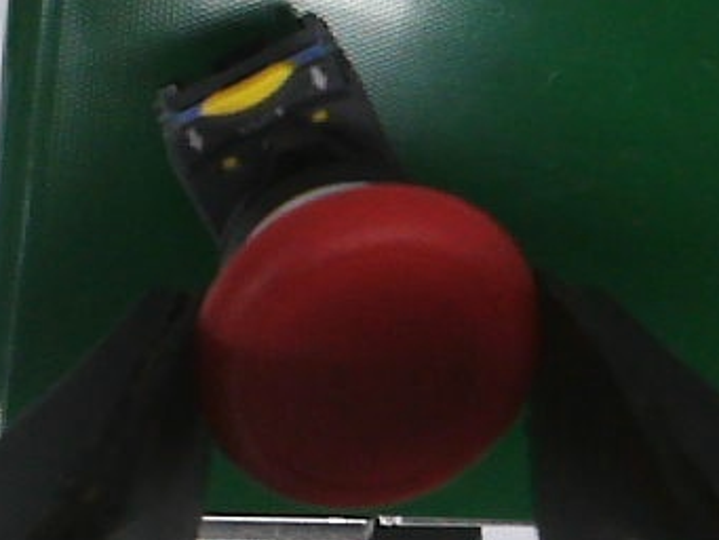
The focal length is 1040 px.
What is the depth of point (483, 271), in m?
0.116
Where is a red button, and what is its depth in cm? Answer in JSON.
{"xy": [370, 340], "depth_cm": 11.4}
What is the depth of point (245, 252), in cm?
11.5
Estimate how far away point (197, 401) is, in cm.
11.7
